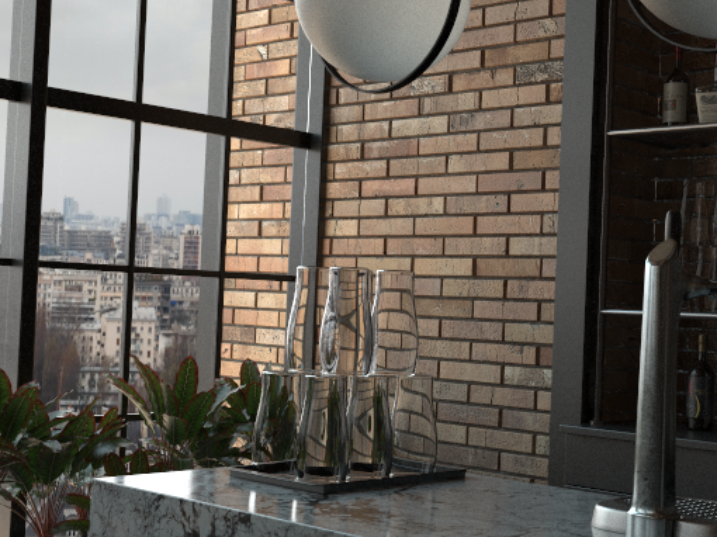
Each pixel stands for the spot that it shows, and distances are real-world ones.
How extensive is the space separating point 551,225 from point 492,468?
0.84m

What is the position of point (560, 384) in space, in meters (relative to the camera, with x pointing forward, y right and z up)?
(3.97, 0.65, -0.37)

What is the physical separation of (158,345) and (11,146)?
33.6 inches

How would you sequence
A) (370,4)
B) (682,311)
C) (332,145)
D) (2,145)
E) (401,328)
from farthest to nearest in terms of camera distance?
(332,145) → (2,145) → (682,311) → (401,328) → (370,4)

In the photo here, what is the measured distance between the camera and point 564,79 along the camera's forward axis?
402 cm

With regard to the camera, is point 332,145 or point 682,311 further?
point 332,145

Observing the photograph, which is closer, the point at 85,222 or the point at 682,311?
the point at 682,311

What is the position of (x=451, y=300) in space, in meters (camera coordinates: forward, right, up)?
(4.34, 0.33, -0.11)

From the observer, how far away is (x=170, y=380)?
4426 mm

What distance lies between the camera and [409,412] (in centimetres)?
250

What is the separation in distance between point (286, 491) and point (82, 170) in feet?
7.07

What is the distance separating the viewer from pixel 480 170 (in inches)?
168

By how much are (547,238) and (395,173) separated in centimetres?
74

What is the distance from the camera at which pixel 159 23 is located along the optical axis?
4.38 m

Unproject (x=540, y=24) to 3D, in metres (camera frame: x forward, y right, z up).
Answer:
(4.11, 0.60, 0.81)

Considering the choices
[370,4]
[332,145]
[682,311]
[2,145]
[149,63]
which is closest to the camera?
[370,4]

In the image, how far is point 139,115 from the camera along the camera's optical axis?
14.1 feet

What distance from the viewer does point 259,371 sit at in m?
4.32

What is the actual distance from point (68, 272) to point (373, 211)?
1.14 meters

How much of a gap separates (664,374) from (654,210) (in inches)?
94.3

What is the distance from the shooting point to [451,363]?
432 centimetres

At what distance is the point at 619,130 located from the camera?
391cm

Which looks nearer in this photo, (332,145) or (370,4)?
(370,4)
